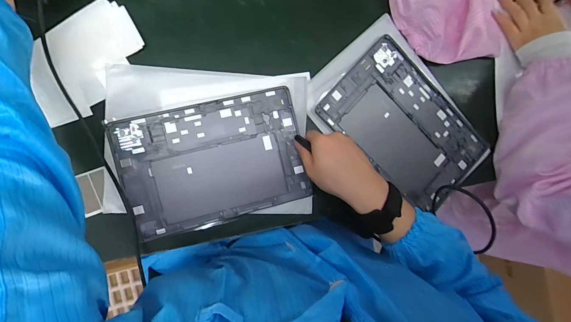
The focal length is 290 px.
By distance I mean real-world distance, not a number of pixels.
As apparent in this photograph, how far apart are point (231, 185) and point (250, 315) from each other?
220mm

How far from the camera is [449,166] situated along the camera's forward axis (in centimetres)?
48.3

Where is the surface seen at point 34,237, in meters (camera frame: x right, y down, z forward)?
(-0.176, 0.053, 0.206)

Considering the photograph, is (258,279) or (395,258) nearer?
(258,279)

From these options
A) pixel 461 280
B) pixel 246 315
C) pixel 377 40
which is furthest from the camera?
pixel 377 40

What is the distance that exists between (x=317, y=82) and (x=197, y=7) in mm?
200

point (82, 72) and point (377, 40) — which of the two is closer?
point (82, 72)

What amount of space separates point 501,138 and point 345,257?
1.283ft

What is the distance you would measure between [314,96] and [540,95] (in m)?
0.339

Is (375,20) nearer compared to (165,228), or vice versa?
(165,228)

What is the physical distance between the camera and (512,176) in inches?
17.58

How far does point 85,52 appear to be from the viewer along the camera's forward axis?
15.40 inches

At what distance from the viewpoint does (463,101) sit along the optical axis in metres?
0.499

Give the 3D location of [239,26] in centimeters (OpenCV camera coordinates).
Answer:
(-6.8, -19.7, 43.3)

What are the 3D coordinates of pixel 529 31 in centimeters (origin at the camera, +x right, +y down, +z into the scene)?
(39.9, -21.2, 48.1)

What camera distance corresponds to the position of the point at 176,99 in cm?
41.5

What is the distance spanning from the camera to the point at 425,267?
35.9cm

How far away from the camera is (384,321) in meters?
0.231

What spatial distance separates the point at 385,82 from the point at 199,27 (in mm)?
291

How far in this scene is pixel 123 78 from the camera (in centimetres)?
39.4

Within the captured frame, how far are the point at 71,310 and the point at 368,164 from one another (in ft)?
1.060

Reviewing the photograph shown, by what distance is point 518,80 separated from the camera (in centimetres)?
47.2

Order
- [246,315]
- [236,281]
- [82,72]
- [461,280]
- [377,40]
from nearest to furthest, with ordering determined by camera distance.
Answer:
[246,315] → [236,281] → [461,280] → [82,72] → [377,40]
